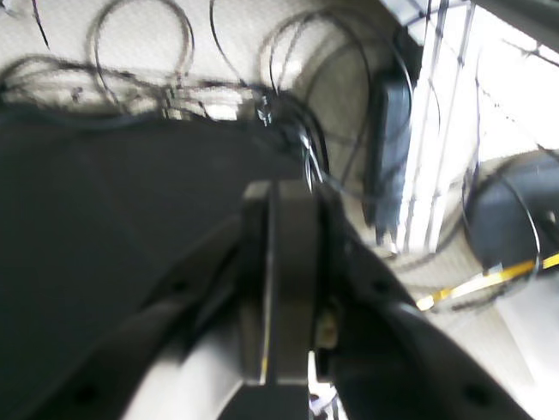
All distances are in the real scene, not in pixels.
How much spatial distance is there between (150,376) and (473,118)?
2.102 ft

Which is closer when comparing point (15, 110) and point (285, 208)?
point (285, 208)

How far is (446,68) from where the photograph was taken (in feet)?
1.874

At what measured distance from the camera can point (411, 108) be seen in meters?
0.591

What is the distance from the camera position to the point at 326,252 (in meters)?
0.096

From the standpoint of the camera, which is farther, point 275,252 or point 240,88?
point 240,88

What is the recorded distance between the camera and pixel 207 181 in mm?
490

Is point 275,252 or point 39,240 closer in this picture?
point 275,252

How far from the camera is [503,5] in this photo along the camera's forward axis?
337 mm

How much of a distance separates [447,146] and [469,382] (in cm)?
61.3

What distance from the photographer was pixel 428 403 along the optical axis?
0.206 ft

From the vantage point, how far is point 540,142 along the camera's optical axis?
2.159 feet

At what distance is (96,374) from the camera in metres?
0.066

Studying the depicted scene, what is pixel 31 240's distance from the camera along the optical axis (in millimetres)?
379

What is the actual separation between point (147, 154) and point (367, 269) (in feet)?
1.562

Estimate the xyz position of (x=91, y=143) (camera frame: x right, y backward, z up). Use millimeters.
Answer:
(-217, -548, 75)

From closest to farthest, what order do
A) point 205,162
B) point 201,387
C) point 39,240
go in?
point 201,387, point 39,240, point 205,162

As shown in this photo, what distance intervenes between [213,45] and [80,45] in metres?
0.176

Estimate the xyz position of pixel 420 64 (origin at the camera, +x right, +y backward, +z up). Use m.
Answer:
(0.169, -0.568, 0.173)

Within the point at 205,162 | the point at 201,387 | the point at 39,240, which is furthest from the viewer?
the point at 205,162

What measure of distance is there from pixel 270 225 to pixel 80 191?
1.310 ft

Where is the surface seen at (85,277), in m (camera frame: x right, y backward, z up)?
(-0.143, -0.344, -0.051)

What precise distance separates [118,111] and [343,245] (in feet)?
2.059
